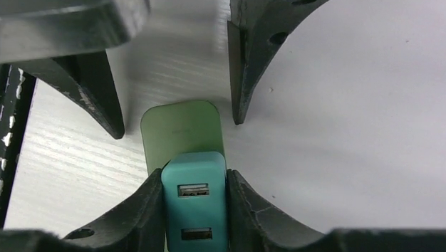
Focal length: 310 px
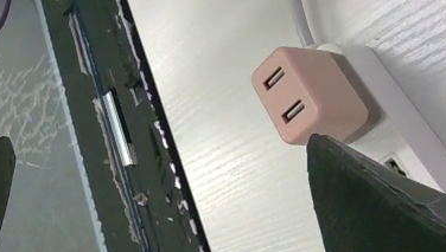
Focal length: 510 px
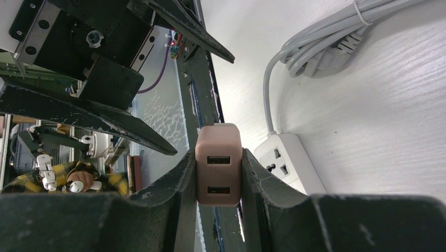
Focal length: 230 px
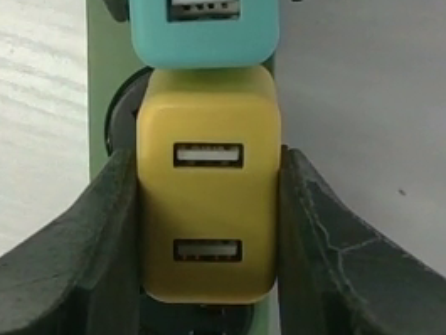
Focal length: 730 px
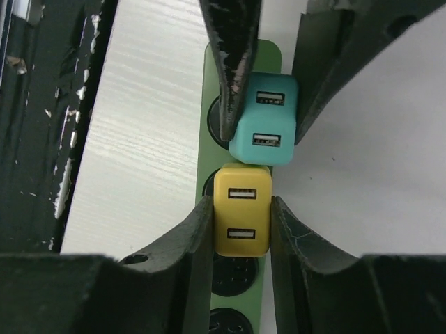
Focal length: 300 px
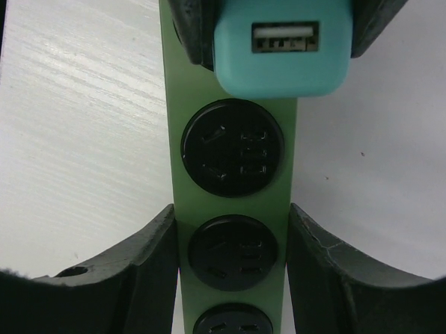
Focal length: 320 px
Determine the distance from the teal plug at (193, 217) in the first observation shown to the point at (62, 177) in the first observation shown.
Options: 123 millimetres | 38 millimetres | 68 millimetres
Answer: 123 millimetres
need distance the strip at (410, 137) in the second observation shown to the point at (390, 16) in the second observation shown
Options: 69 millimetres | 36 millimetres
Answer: 69 millimetres
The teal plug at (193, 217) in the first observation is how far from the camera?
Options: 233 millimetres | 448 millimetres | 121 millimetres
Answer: 121 millimetres
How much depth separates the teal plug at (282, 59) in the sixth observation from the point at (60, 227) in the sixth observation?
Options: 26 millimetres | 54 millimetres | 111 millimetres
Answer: 111 millimetres
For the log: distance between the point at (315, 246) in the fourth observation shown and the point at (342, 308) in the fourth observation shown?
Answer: 22 millimetres
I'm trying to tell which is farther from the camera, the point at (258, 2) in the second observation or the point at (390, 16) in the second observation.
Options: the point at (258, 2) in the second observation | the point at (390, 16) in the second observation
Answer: the point at (258, 2) in the second observation
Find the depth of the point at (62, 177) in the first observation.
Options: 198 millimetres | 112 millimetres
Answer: 198 millimetres
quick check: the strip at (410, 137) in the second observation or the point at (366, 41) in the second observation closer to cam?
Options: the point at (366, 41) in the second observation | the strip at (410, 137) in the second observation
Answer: the strip at (410, 137) in the second observation
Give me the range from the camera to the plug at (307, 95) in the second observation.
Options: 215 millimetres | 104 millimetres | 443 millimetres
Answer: 215 millimetres
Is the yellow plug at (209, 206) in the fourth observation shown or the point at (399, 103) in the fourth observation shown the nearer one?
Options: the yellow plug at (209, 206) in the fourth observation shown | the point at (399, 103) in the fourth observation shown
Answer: the yellow plug at (209, 206) in the fourth observation shown
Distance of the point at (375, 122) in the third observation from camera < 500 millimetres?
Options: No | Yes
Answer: Yes
